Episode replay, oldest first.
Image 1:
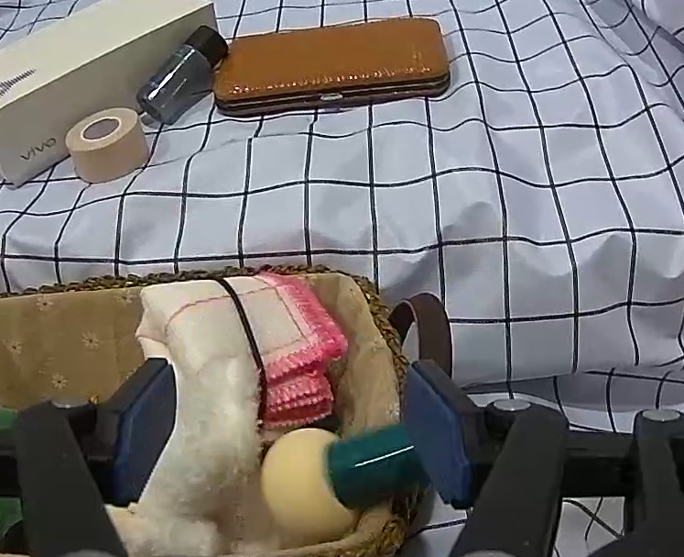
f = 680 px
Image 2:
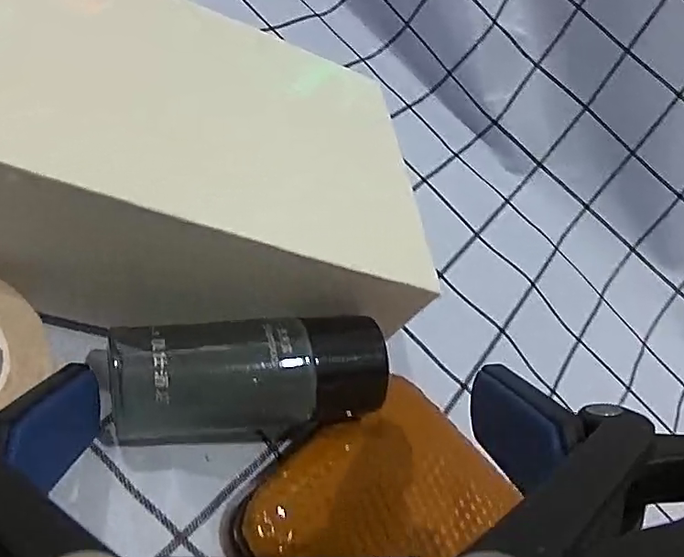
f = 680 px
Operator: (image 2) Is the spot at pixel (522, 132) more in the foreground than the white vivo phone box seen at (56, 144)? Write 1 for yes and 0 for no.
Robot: 0
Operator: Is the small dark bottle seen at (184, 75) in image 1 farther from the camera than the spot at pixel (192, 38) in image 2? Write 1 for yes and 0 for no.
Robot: 1
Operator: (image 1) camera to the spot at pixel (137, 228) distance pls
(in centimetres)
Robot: About 36.0 cm
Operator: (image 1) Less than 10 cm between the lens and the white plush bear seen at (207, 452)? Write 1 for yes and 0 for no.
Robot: 0
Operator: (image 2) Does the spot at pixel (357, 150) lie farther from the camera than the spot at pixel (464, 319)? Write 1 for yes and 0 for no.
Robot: 0
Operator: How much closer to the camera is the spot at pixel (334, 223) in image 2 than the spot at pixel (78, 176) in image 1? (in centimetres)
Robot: 22.3 cm
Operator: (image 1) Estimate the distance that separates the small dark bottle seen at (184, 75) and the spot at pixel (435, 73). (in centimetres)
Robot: About 16.3 cm
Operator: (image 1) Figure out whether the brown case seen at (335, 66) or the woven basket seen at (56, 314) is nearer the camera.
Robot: The woven basket
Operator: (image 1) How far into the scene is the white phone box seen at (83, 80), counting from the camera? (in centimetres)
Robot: About 40.2 cm
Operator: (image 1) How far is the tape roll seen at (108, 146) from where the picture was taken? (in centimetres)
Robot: About 38.3 cm
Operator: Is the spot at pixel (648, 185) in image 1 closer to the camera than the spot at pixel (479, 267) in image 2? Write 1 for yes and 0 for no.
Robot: 0
